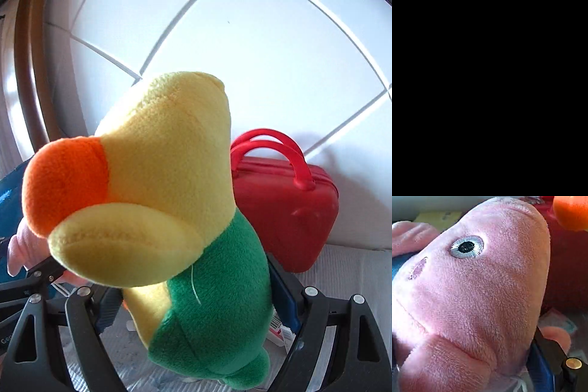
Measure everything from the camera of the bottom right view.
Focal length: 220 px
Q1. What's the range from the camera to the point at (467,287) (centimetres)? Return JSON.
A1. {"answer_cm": 9.2}

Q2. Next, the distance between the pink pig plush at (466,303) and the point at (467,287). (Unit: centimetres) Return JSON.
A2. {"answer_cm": 0.7}

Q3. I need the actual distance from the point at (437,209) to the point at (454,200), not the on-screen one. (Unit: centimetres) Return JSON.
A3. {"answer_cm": 4.6}

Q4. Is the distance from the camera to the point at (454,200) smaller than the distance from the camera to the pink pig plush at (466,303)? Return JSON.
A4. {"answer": false}

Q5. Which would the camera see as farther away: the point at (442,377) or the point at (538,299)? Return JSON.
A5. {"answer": "point at (538,299)"}

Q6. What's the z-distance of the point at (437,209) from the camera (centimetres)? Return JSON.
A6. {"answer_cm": 47.0}

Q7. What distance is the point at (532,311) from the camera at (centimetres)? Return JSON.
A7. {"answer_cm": 10.0}

